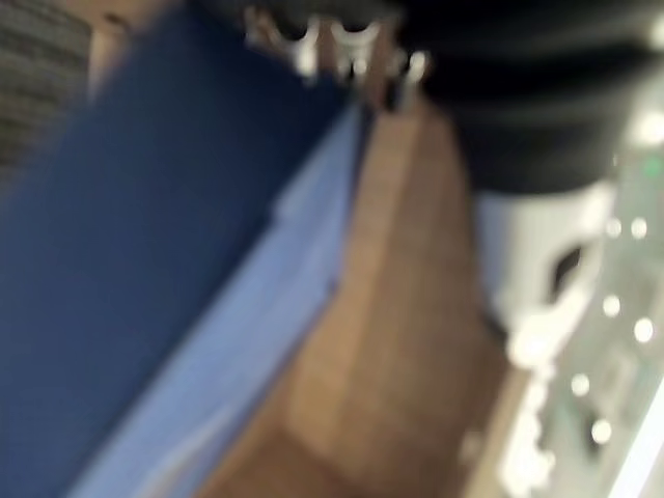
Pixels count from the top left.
Looking through the camera, the spot at pixel (610,138) is about 104 mm away.
Between the spot at pixel (541,289) and the spot at pixel (163,350), the object deeper in the scene is the spot at pixel (541,289).
The camera depth at the spot at pixel (591,177) is 114 mm.
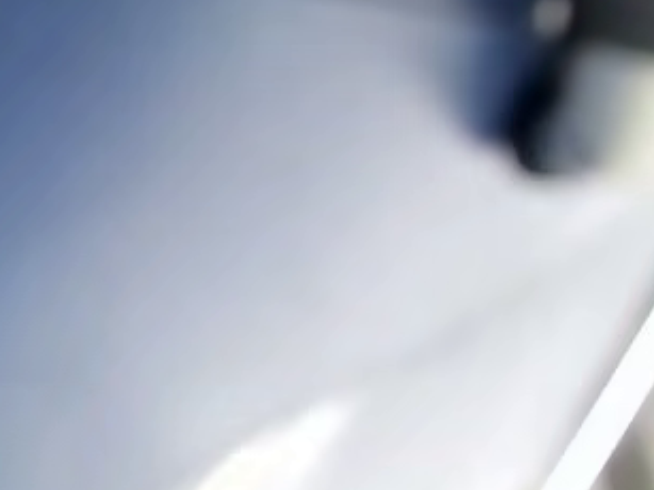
Looking through the camera, the spot at pixel (529,220) is about 214 mm away.
Between the spot at pixel (260,459) and the spot at pixel (190,365), the object deeper in the scene is the spot at pixel (260,459).
The camera depth at the spot at pixel (495,214) is 200 mm.
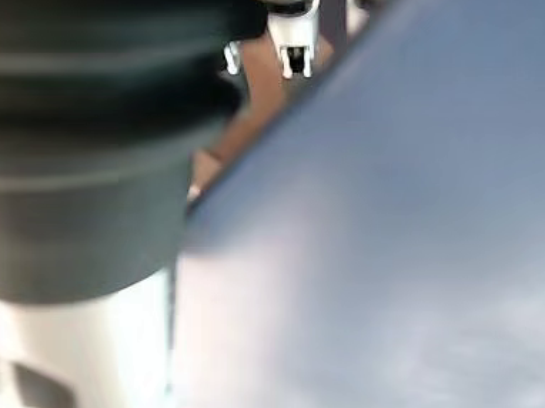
Looking through the camera, the spot at pixel (393,375) is about 145 mm away.
Between the spot at pixel (46,220) and the spot at pixel (464,164), the object deeper in the scene is the spot at pixel (464,164).
The camera depth at the spot at pixel (538,367) is 128 mm.
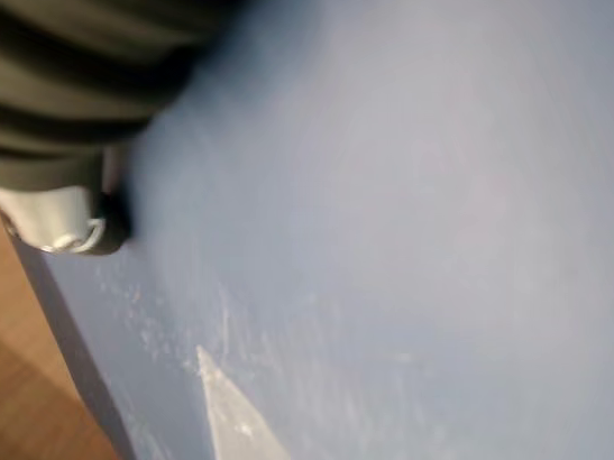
Looking through the camera, the spot at pixel (595,152) is about 80 mm away.
The camera depth at the spot at pixel (539,82) is 81 mm.
